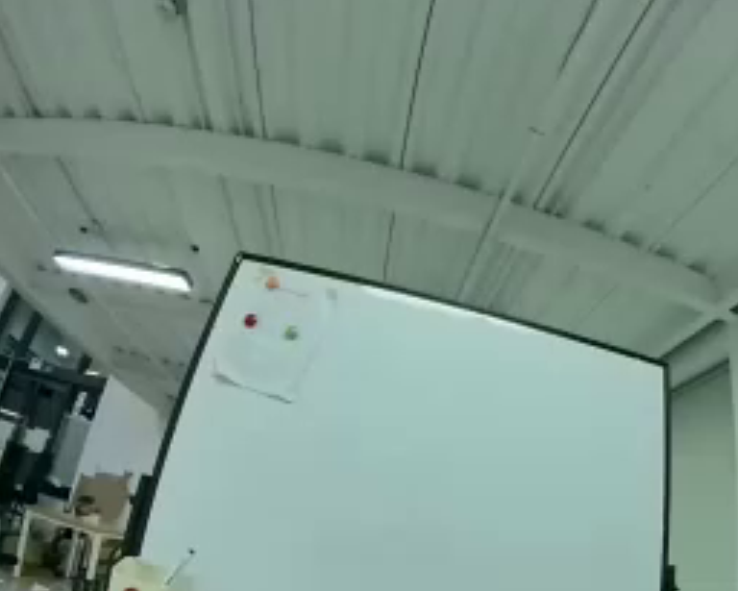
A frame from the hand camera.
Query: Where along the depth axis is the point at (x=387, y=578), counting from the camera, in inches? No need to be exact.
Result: Close to 28 inches.
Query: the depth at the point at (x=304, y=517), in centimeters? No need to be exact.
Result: Maybe 78 centimeters.
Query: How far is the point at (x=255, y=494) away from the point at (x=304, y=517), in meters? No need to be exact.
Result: Around 0.11 meters, point to point.
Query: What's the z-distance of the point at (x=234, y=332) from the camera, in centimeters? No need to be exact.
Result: Roughly 99 centimeters from the viewpoint.
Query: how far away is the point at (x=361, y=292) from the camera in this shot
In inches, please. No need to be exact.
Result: That's 41 inches.
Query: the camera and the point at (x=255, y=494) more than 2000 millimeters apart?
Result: nope
